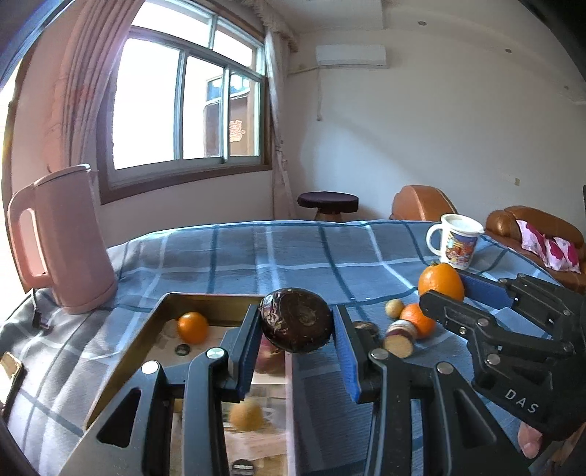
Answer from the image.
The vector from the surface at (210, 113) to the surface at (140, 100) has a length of 0.70 meters.
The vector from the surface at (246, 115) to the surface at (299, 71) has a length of 0.94 meters.
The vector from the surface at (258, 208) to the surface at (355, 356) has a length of 2.29 meters.
